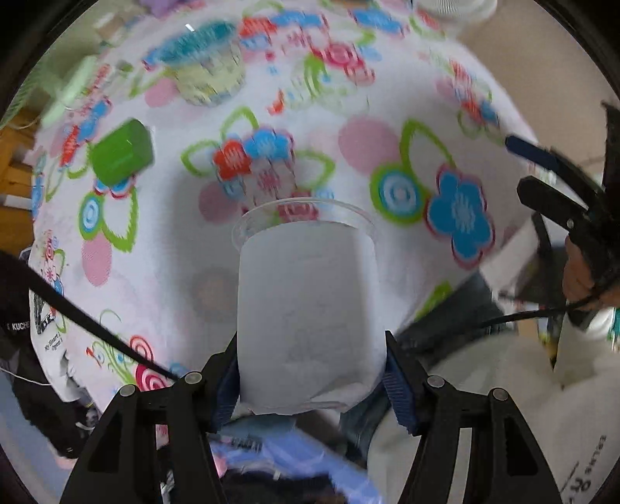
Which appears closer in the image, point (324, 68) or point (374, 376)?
point (374, 376)

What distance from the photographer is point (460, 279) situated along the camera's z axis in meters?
0.185

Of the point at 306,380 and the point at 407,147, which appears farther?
the point at 407,147

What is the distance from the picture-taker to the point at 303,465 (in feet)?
1.843

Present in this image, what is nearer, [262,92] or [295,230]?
[295,230]

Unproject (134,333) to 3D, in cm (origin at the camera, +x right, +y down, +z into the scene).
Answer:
(-17.2, 6.2, 17.7)

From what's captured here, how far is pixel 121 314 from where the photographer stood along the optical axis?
17.6 centimetres

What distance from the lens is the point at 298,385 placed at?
77 mm

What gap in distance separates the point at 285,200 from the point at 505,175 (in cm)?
24.1

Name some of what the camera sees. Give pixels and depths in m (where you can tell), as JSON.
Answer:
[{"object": "green cup", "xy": [120, 155]}, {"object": "frosted clear plastic cup", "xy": [306, 310]}, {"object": "teal lid", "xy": [199, 40]}, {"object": "flowered tablecloth", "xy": [388, 136], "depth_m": 0.179}]

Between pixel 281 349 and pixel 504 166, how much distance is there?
11.45 inches

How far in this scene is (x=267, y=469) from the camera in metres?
0.518

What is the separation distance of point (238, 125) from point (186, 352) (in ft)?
0.670

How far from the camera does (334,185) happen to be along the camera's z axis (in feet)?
0.588

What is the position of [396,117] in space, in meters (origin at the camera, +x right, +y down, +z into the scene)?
(0.079, -0.142, 0.179)

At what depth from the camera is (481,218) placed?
18.4 centimetres

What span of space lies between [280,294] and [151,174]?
0.627ft

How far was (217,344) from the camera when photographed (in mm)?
180
